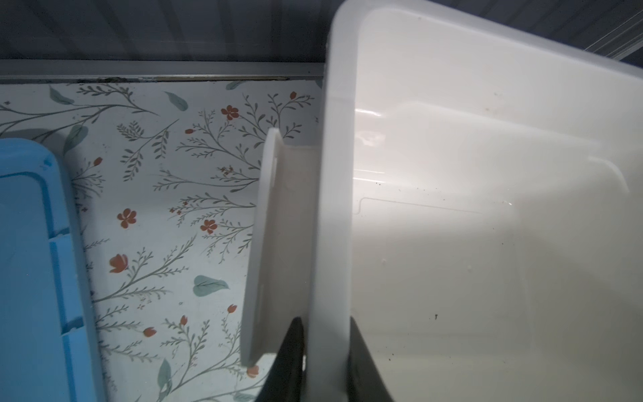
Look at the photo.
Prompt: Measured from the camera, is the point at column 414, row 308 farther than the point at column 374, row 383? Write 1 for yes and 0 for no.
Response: 1

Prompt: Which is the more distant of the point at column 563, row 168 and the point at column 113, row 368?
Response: The farther one is the point at column 563, row 168.

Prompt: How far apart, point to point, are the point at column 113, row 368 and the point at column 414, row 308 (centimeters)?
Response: The distance is about 27.9 centimeters.

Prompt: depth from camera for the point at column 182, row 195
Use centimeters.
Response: 23.2 centimeters or so.

